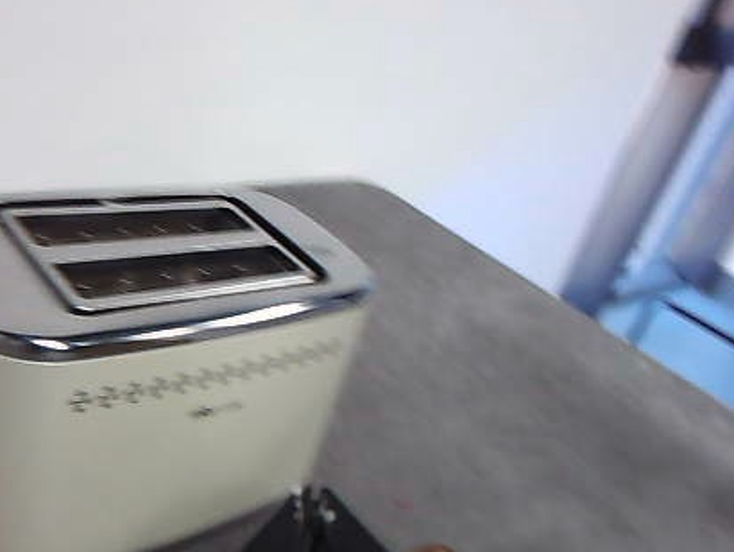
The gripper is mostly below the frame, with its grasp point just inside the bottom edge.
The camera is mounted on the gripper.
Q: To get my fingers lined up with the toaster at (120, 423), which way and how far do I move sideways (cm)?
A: For the toaster at (120, 423): 9.5 centimetres to the left.
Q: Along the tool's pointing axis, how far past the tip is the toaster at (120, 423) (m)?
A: That'd be 0.257 metres.
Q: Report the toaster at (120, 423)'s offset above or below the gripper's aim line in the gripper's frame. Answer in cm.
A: The up/down offset of the toaster at (120, 423) from the tool axis, in the end effector's frame, is 10.2 centimetres down.
